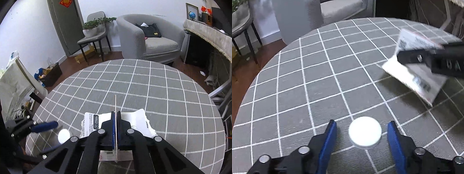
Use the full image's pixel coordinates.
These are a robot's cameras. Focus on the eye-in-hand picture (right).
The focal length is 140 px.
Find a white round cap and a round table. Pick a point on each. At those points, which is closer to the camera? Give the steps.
White round cap: at (365, 131), depth ≈ 12.2 cm
Round table: at (317, 78), depth ≈ 17.9 cm
Comparison: 12.2 < 17.9
Answer: white round cap
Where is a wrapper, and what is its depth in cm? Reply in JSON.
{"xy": [417, 78], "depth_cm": 15.3}
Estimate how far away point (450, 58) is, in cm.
8.1
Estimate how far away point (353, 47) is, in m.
0.226
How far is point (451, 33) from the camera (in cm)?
95.0
